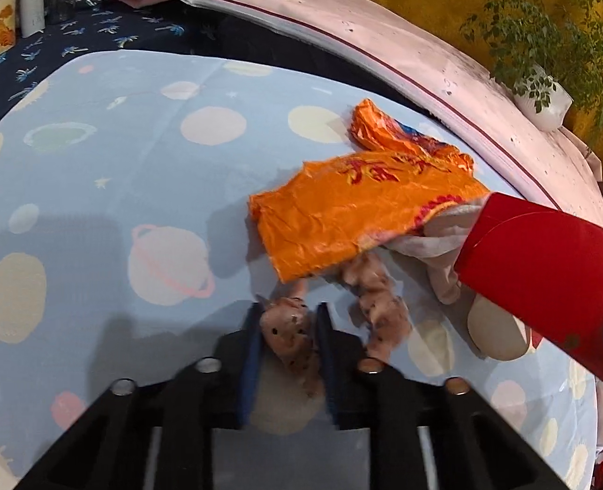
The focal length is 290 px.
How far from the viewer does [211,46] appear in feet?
1.425

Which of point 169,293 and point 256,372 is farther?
point 169,293

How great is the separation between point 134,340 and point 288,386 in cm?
6.9

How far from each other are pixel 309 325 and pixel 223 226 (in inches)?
2.71

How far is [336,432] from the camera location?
108 mm

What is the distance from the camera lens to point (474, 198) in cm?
12.7

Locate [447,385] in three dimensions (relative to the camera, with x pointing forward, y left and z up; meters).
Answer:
(0.067, -0.041, -0.040)

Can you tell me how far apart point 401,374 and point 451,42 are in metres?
1.042

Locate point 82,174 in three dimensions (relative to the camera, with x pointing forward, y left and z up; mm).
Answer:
(139, 137, 44)

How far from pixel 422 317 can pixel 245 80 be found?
0.243 m

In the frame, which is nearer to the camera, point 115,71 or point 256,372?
point 256,372

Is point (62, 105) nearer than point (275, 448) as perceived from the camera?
No

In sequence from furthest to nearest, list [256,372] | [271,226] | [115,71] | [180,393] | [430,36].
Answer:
[430,36] → [115,71] → [271,226] → [256,372] → [180,393]

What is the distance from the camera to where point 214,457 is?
8.9 centimetres

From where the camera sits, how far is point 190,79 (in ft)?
0.716

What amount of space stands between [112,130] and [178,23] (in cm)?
36.8

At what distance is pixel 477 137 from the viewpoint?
0.283m

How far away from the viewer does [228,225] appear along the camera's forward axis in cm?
14.7

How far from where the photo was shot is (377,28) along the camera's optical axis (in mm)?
413

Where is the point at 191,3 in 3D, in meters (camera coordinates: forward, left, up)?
(0.316, 0.172, 0.385)

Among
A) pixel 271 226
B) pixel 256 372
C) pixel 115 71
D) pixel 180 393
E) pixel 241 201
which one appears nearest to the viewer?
pixel 180 393

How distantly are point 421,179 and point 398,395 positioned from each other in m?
0.100

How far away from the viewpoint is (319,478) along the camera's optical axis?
94 mm
